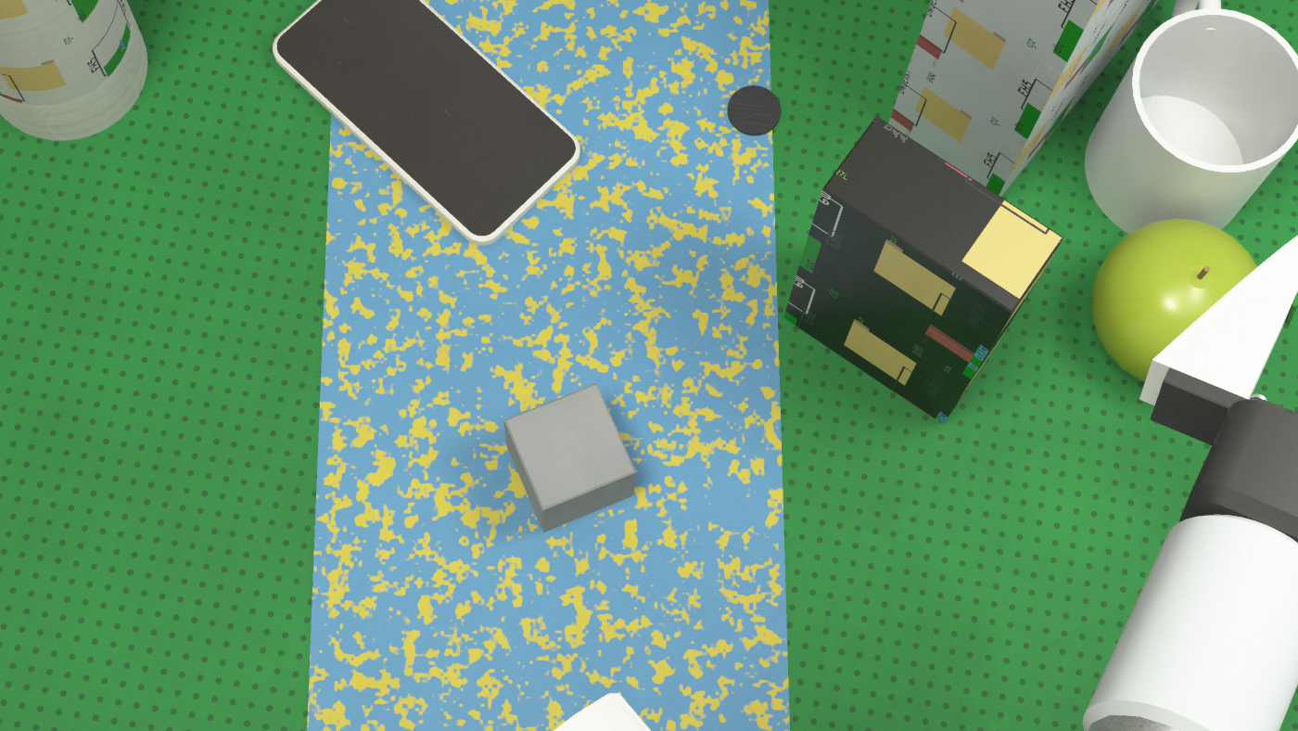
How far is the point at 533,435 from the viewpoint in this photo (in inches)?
35.49

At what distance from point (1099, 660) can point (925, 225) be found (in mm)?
233

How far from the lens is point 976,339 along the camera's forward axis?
2.785 feet

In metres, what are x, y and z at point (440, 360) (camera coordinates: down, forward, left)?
(-0.002, 0.955, 0.095)

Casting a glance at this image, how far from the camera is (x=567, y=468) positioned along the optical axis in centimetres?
89.8

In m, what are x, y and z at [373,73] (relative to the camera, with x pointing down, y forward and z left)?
(-0.137, 0.988, 0.130)

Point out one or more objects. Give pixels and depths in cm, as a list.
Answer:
- phone [430,109]: 98.4 cm
- box [914,269]: 82.9 cm

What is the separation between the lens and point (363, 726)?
905 millimetres

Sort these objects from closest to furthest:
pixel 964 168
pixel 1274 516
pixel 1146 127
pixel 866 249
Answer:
pixel 1274 516 → pixel 866 249 → pixel 1146 127 → pixel 964 168

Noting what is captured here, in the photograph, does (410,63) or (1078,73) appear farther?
(410,63)

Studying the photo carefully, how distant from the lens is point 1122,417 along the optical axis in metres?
0.960

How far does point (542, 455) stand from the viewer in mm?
899

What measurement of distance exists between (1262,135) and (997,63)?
16.5 centimetres

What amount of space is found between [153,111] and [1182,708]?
1.957 feet

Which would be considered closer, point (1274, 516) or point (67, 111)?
point (1274, 516)

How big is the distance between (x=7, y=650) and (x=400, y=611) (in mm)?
170

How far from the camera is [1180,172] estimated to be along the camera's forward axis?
91.2cm

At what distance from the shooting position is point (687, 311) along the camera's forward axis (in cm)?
96.7
